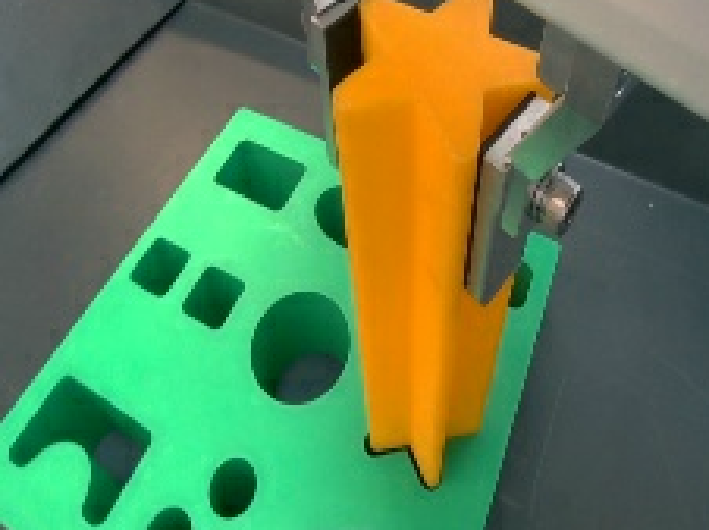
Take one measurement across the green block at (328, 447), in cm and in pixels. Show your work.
Real size ≈ 23.2 cm
Edge pixels: (69, 333), (485, 517)
Apparent size = √((485 - 69)² + (517 - 333)²) = 455 px
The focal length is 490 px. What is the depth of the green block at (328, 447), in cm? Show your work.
Depth = focal length · real size / apparent size = 490 · 23.2 / 455 = 25.0 cm
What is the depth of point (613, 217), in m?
0.364
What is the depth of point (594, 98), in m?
0.093
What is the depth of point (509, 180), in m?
0.107
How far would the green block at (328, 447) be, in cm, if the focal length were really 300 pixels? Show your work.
Depth = focal length · real size / apparent size = 300 · 23.2 / 455 = 15.3 cm
